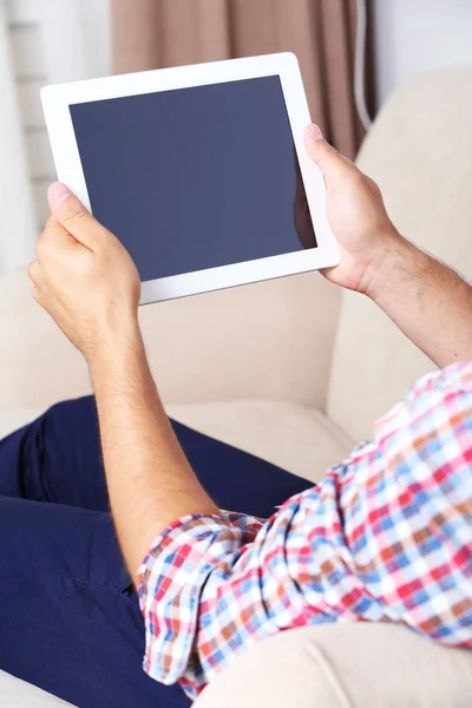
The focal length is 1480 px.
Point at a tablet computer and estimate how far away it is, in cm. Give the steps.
Position in the image: (197, 171)
Endpoints: (41, 98), (334, 240)
Apparent size = sqrt((334 - 41)**2 + (240 - 98)**2) = 326 px
Physical size ~ 28.8 cm
Depth = focal length * physical size / apparent size = 1480 * 28.8 / 326 = 130.7 cm
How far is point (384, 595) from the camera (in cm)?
104.0
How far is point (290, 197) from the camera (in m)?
1.341
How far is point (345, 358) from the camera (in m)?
1.754
